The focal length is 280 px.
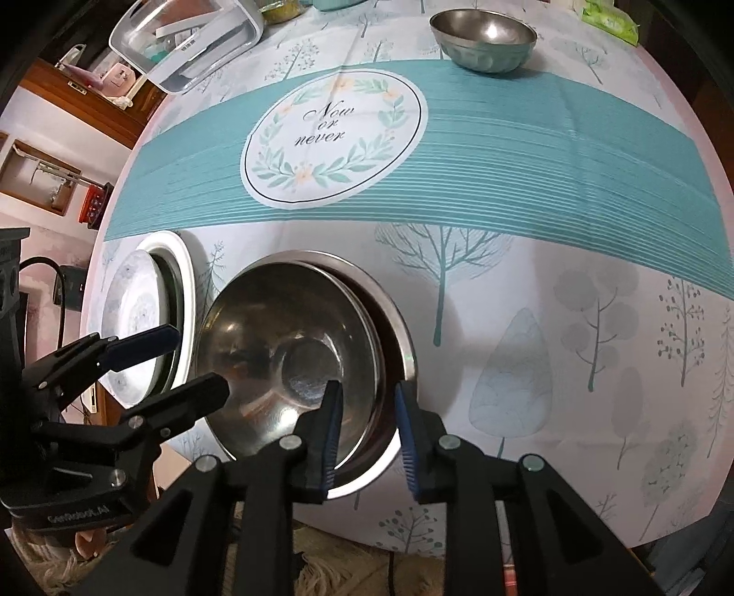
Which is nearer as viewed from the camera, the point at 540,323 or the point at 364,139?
the point at 540,323

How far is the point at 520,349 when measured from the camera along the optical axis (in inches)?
6.38

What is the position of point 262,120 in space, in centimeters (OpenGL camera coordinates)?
(-12.5, 23.0, -25.5)

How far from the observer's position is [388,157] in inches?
8.04

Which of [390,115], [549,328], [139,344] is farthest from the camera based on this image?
[390,115]

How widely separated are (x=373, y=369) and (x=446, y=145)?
0.188 m

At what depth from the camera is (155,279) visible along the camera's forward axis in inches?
8.19

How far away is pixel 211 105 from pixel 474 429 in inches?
21.44

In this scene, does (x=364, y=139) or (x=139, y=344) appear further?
(x=364, y=139)

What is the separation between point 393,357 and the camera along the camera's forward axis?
0.130 meters

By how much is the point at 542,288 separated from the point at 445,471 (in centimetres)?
14.7

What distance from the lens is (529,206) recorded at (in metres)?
0.170

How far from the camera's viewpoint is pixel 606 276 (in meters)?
0.148

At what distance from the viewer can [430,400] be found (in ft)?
0.570

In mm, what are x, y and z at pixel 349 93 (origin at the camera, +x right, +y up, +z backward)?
(-19, 235, -228)

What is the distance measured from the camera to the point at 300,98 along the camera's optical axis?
246 mm

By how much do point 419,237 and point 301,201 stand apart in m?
0.106
